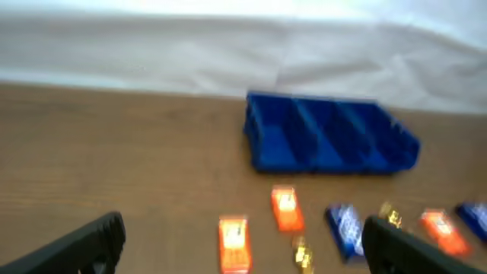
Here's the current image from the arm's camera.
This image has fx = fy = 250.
Euclidean distance to the gripper's fingertips: which is smaller, that of the blue tray seen at x=313, y=134 or that of the gold candy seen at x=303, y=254? Name the object. The gold candy
Please say which way the blue box seen at x=342, y=219 must be moved horizontally for it to be centred in this photo. Left
The blue box seen at x=342, y=219 is the goal: which vertical direction on screen gets the blue tray seen at x=313, y=134 there? Down
Is the direct distance between the orange box seen at x=286, y=208 and the gripper's fingertips at most 70 centimetres? Yes
